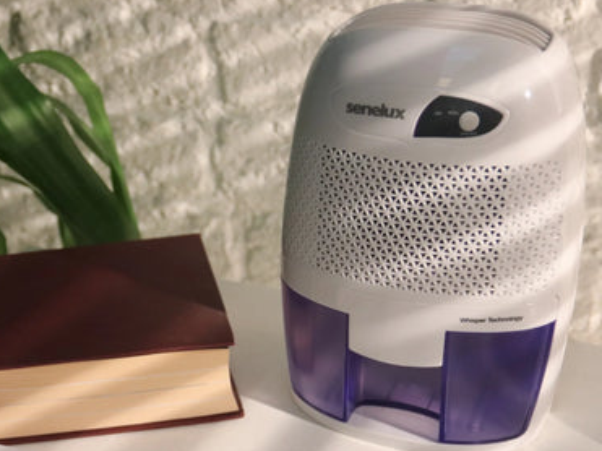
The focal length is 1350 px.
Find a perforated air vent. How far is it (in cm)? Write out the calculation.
Position in the image: (424, 223)
Edges: (288, 206), (560, 239)
Span in pixels = sqrt((560 - 288)^2 + (239 - 206)^2) = 274 px
Actual span: about 14.5 cm
Depth = focal length * actual span / span in pixels = 1350 * 14.5 / 274 = 71.4 cm
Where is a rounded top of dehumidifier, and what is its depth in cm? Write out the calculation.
Position in the image: (455, 21)
Edges: (348, 21), (552, 33)
Span in pixels = sqrt((552 - 348)^2 + (33 - 21)^2) = 204 px
Actual span: about 10.7 cm
Depth = focal length * actual span / span in pixels = 1350 * 10.7 / 204 = 70.8 cm
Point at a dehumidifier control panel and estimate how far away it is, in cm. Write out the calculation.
Position in the image: (456, 119)
Edges: (416, 124), (502, 115)
Span in pixels = sqrt((502 - 416)^2 + (124 - 115)^2) = 86 px
Actual span: about 4.4 cm
Depth = focal length * actual span / span in pixels = 1350 * 4.4 / 86 = 69.1 cm
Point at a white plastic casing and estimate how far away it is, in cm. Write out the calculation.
Position in the image: (438, 188)
Edges: (432, 364), (442, 7)
Span in pixels = sqrt((442 - 432)^2 + (364 - 7)^2) = 357 px
Actual span: about 18.7 cm
Depth = focal length * actual span / span in pixels = 1350 * 18.7 / 357 = 70.7 cm
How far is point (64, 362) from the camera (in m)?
0.778
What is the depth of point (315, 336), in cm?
78.6
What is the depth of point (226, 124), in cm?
110.8
